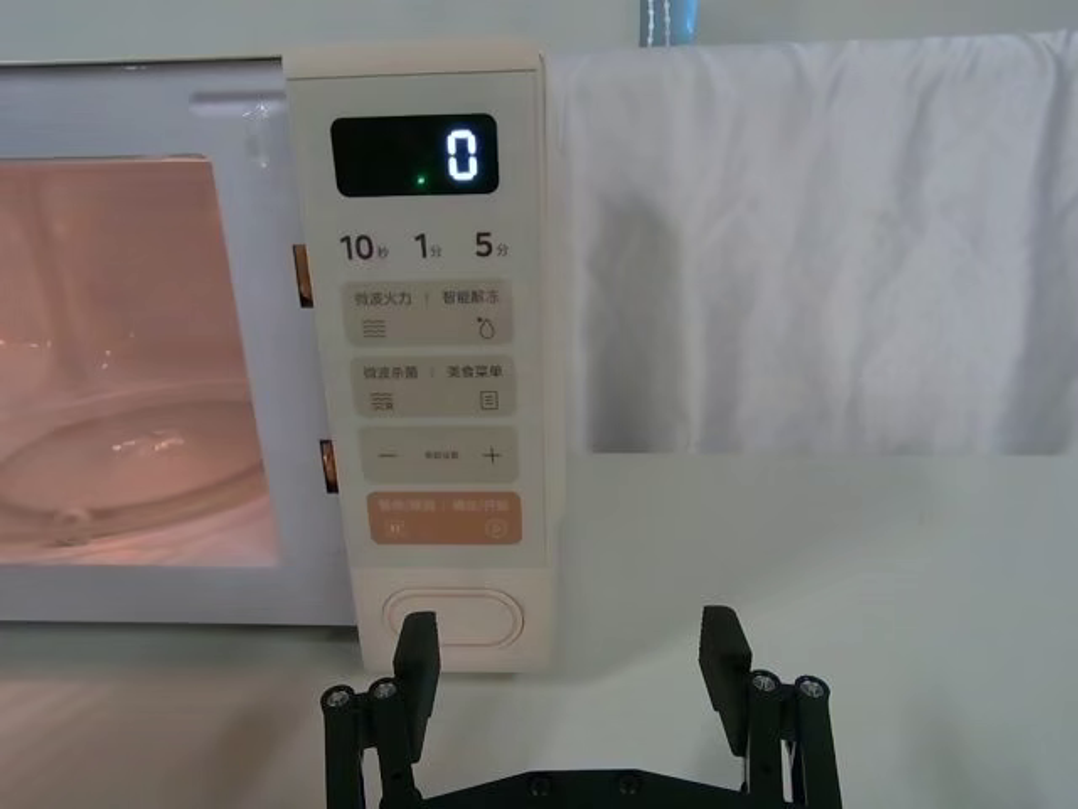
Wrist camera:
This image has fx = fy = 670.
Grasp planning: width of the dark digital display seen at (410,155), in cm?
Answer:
about 2.3 cm
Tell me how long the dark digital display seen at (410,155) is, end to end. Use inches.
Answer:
about 2.0 in
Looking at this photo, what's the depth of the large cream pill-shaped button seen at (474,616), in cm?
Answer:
about 27.1 cm
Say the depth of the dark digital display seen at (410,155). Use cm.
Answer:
about 21.0 cm
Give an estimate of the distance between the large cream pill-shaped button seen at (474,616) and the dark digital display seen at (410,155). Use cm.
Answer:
about 17.7 cm
